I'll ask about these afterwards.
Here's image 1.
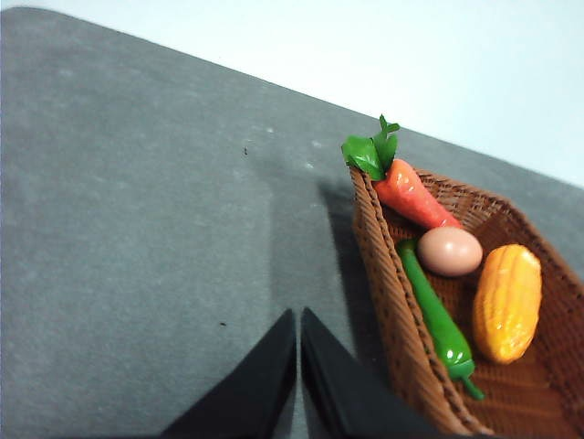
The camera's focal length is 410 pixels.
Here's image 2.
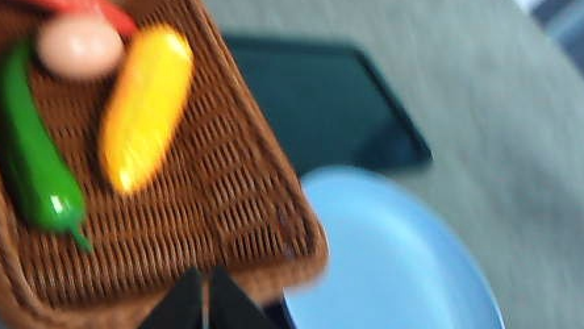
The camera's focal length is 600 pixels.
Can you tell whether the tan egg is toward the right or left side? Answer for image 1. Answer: right
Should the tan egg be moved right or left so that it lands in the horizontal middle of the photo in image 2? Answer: right
